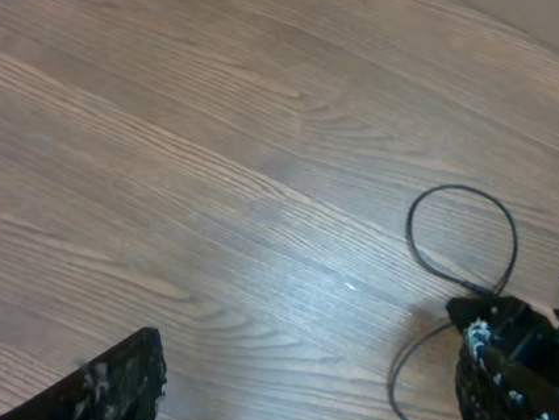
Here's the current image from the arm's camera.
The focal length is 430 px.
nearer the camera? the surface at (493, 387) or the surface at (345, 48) Of the surface at (493, 387) and the surface at (345, 48), the shallower in depth is the surface at (493, 387).
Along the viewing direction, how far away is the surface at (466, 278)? The camera is separated from the surface at (466, 278) by 0.521 metres.
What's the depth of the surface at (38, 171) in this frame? The surface at (38, 171) sits 0.508 metres from the camera.
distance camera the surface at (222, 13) The z-distance from the camera to the surface at (222, 13) is 0.571 metres.
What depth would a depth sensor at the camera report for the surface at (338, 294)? The distance between the lens and the surface at (338, 294) is 0.505 metres.
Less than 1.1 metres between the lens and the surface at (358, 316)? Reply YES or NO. YES
